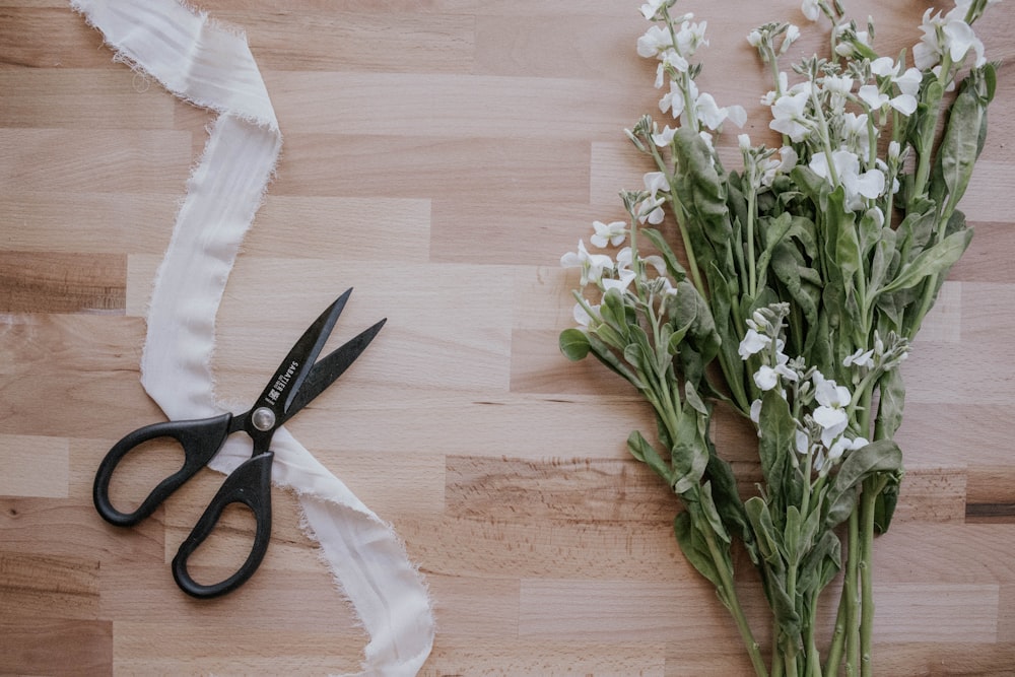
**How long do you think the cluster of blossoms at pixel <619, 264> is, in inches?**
3.6 inches.

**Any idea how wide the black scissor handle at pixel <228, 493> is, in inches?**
1.5 inches.

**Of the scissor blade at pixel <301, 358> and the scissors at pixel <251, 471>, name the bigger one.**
The scissors.

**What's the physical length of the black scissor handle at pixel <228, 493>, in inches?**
3.5 inches.

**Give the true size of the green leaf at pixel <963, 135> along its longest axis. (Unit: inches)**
2.9 inches.

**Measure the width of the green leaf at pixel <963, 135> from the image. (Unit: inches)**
0.8 inches.

